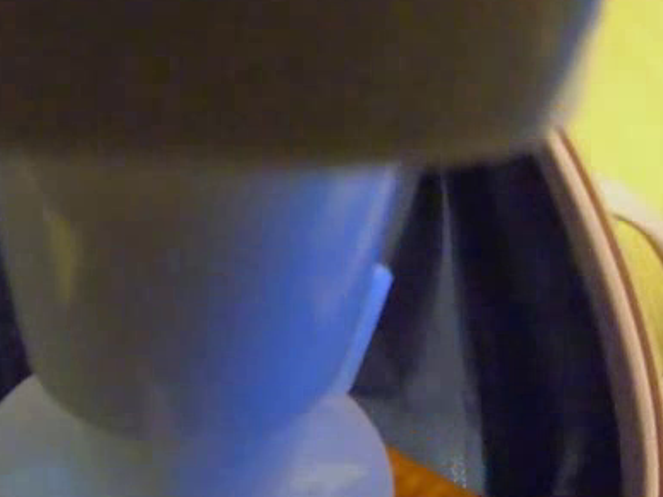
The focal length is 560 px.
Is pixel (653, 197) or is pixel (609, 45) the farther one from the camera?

Pixel (609, 45).

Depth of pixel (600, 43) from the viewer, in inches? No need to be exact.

16 in.

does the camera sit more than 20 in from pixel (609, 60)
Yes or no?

No.

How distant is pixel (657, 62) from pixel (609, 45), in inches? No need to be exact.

2 in.

